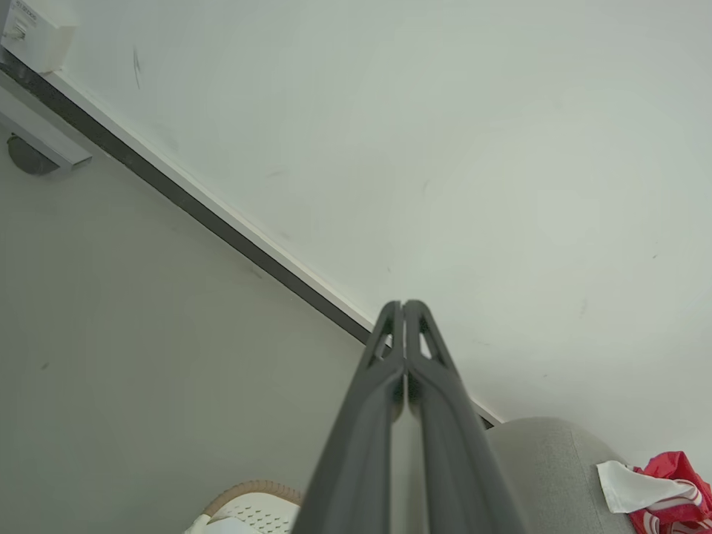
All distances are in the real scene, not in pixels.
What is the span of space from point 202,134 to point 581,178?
64.6 cm

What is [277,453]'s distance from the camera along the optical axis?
0.564m

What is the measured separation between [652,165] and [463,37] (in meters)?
0.367

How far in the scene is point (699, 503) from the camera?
40.3cm

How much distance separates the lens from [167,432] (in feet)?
1.605

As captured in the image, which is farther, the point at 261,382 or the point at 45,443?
the point at 261,382

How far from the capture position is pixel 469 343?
80.5 cm

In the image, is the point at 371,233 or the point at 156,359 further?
the point at 371,233

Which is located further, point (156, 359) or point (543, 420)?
point (543, 420)

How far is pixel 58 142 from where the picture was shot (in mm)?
549

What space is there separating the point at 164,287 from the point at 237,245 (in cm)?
17.7

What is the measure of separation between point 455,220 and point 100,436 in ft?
1.977

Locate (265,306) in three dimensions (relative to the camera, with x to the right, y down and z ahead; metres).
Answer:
(-0.177, 0.078, 0.730)

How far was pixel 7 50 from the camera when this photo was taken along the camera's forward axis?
1.889 ft

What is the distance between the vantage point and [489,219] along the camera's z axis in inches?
25.23

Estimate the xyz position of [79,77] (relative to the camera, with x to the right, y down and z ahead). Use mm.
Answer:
(-454, -313, 633)

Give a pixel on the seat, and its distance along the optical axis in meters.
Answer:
[551,467], 0.523 meters

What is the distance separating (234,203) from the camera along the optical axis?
0.714 meters
